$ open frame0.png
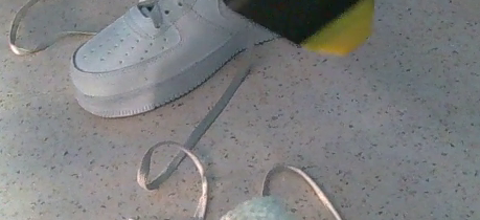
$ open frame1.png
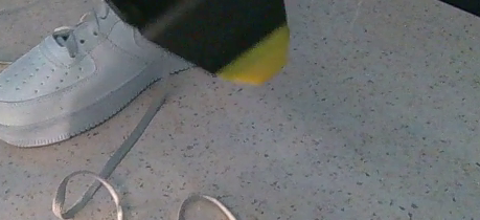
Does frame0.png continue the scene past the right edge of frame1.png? no
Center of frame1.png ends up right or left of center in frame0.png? right
